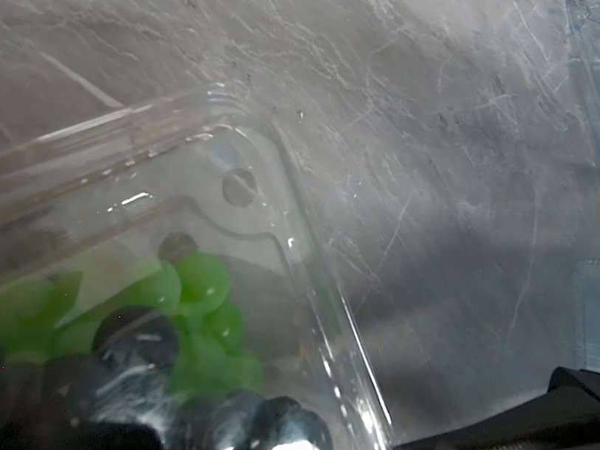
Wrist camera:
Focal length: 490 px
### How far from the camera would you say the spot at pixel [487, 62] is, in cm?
Close to 26.3 centimeters.

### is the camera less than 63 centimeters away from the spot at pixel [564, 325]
Yep.

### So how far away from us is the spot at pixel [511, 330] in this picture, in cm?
I'd estimate 26.3 centimeters.

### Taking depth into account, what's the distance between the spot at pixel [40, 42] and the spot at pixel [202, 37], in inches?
Looks like 2.1 inches.

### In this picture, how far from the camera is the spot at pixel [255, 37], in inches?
About 7.6 inches.

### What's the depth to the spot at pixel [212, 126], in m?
It's about 0.184 meters away.

